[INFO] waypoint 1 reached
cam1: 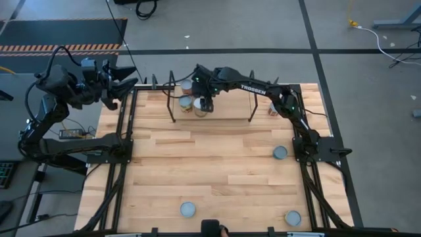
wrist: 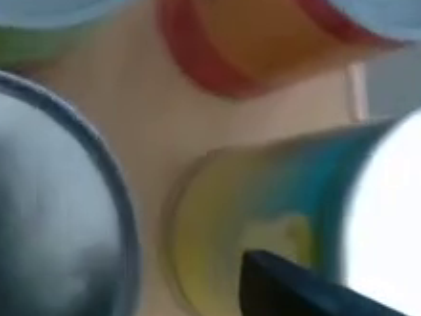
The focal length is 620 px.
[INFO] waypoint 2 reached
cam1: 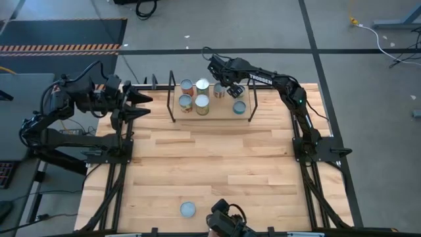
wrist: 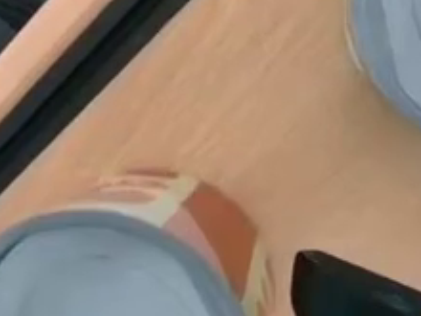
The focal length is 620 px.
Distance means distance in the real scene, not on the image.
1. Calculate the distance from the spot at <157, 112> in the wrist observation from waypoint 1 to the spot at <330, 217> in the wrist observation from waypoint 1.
~10.4 centimetres
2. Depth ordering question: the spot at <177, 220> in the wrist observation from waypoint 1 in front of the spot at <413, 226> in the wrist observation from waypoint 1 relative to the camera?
no
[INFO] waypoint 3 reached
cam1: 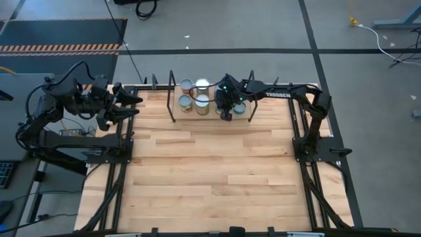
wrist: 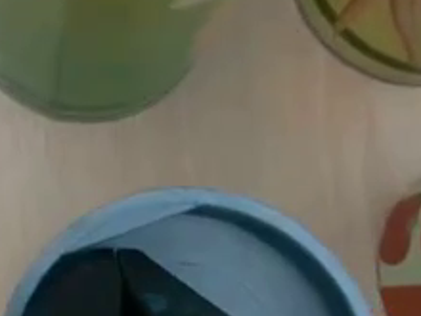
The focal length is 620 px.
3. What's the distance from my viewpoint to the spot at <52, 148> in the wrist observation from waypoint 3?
~16.7 centimetres
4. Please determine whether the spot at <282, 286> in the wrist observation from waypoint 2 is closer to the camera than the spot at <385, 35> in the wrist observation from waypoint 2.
no
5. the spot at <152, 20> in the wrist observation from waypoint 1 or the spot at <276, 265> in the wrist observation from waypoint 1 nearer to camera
the spot at <276, 265> in the wrist observation from waypoint 1
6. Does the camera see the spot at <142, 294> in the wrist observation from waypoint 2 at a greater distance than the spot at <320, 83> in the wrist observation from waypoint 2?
no
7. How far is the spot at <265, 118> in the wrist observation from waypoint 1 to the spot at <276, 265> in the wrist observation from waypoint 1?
~15.0 centimetres
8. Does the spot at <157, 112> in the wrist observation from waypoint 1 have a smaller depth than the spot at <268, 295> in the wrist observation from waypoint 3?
no
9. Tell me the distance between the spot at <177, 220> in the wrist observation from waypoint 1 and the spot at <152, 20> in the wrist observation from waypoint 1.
~7.5 centimetres
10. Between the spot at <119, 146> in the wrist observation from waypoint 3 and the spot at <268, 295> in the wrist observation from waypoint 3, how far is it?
~6.7 centimetres
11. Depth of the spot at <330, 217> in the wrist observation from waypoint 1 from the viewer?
~14.1 centimetres
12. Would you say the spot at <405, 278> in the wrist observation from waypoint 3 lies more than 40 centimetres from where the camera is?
no
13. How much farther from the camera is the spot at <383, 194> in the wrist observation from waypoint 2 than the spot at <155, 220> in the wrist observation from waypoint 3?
5.0 centimetres
